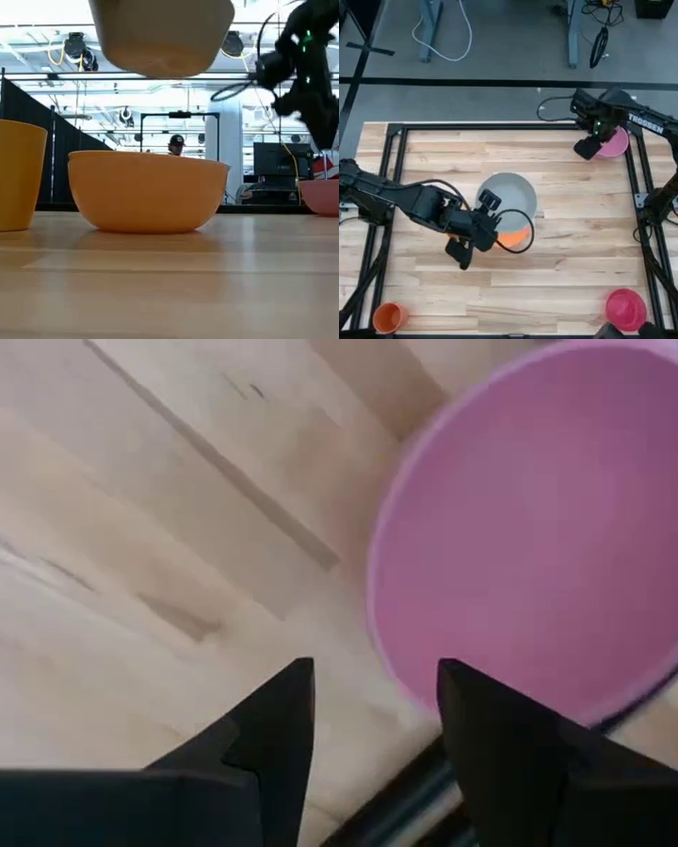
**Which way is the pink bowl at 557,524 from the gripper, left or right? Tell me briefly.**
I'd say right.

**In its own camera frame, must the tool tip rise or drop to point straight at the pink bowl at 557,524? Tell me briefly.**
Direction: up.

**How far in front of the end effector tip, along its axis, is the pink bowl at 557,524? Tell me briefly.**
Roughly 11.0 cm.

